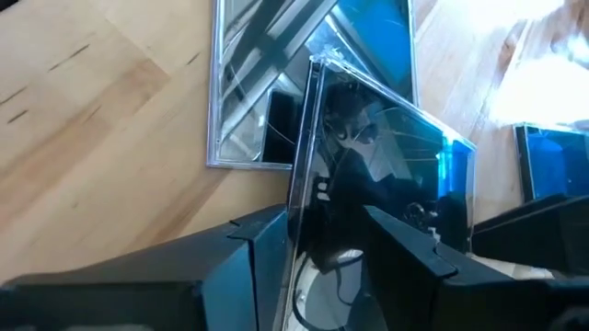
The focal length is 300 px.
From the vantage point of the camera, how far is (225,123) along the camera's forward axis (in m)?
0.125

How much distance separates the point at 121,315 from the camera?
0.036m

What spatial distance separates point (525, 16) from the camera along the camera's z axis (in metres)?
0.288

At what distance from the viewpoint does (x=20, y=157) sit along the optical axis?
0.093 metres

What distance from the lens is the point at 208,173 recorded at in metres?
0.123

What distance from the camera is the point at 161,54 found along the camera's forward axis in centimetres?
11.6

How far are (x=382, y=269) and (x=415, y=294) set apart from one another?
0.018 meters

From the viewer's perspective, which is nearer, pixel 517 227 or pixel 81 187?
pixel 81 187

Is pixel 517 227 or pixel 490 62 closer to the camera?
pixel 517 227

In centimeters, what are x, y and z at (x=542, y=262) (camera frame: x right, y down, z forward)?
(10.7, 4.2, 13.0)

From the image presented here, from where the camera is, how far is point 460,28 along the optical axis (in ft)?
0.744

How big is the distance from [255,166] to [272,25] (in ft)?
0.229

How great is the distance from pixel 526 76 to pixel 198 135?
0.308 metres

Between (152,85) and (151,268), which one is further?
(152,85)

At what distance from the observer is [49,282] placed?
0.036 meters

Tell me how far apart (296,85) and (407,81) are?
0.262ft

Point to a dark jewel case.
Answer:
[386, 192]

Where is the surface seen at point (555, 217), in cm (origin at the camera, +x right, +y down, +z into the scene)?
(10.8, 2.1, 12.4)
